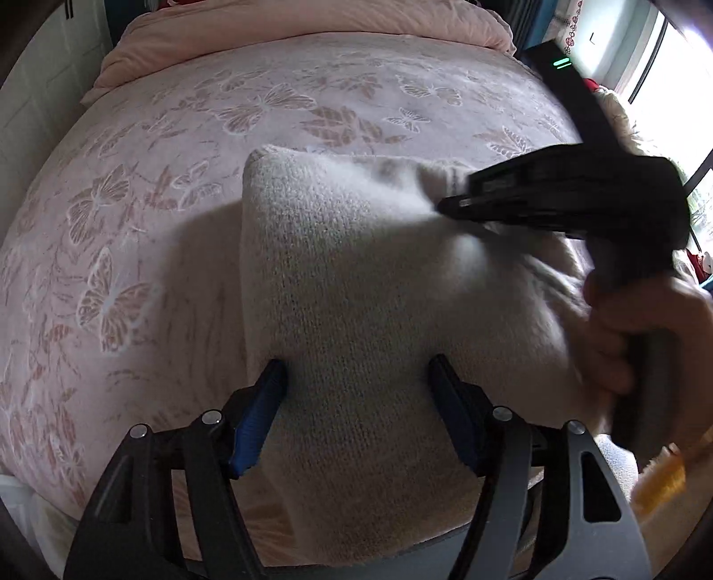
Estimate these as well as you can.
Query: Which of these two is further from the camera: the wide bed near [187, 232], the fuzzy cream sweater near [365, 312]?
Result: wide bed
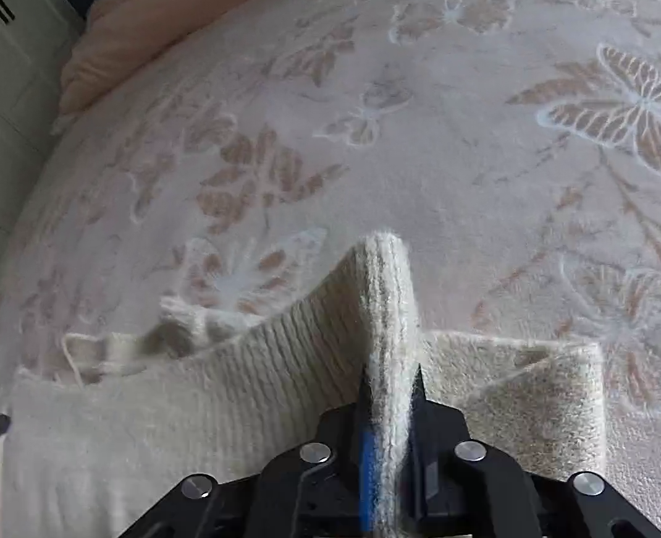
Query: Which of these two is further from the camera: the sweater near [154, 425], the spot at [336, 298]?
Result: sweater near [154, 425]
